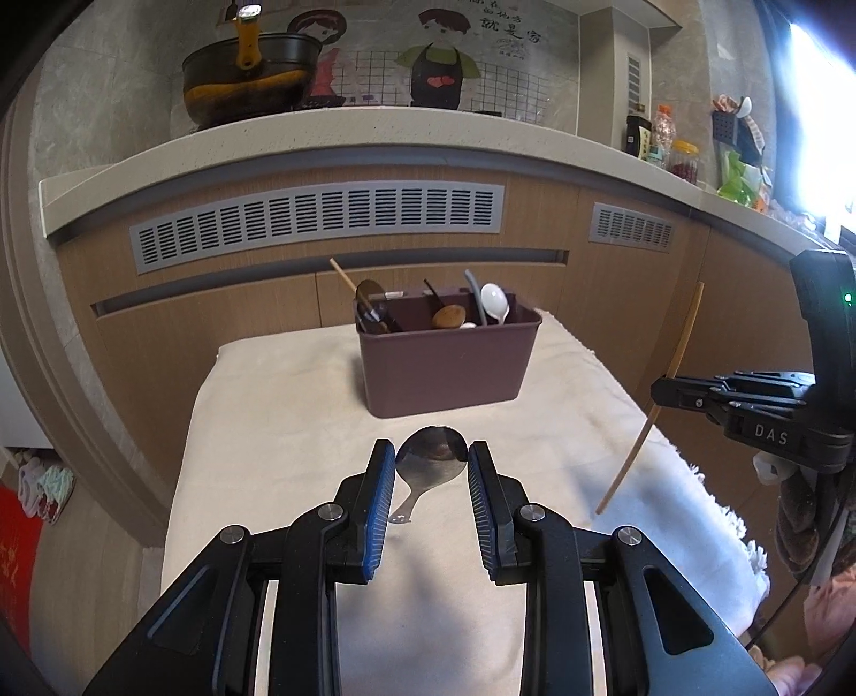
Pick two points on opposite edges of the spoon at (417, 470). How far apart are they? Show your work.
Actual size ≈ 2.1 cm
Edges: (398, 450), (434, 487)
Size in pixels = sqrt((434 - 398)^2 + (487 - 450)^2) = 52 px
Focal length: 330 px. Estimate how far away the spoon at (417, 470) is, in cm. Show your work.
Distance from the camera = focal length * actual size / size in pixels = 330 * 2.1 / 52 = 13.3 cm
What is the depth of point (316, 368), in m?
0.405
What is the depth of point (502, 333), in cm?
31.4
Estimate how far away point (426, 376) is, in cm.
32.3
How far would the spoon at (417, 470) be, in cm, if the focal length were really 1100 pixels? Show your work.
Distance from the camera = focal length * actual size / size in pixels = 1100 * 2.1 / 52 = 44.4 cm
